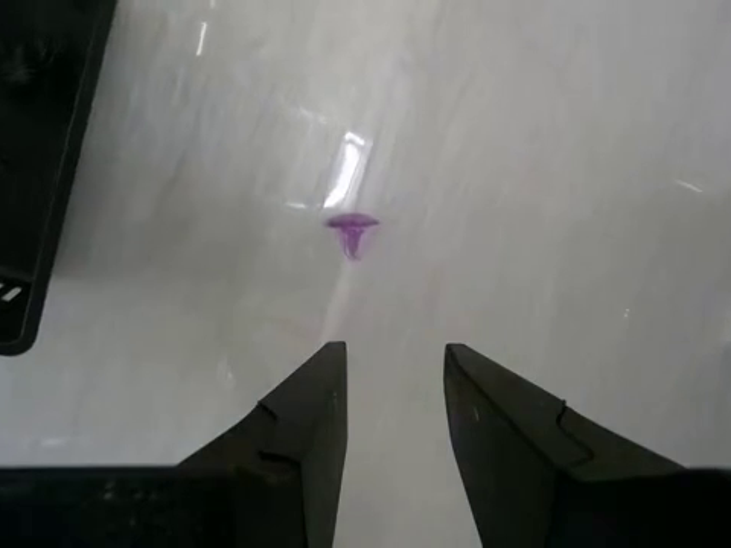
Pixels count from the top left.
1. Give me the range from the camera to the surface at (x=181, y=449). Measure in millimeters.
approximately 236 mm
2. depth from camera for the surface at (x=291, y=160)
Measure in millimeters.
approximately 230 mm
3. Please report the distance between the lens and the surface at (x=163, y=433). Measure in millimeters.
approximately 232 mm
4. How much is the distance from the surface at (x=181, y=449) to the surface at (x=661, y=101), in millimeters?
approximately 317 mm
